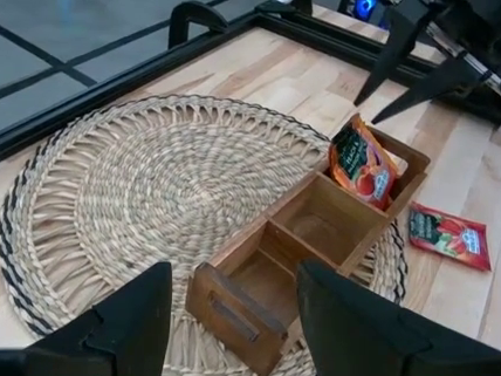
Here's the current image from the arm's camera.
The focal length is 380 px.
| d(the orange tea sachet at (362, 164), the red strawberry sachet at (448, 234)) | 126 mm |
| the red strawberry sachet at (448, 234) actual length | 75 mm |
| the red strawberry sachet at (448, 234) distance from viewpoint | 374 mm |
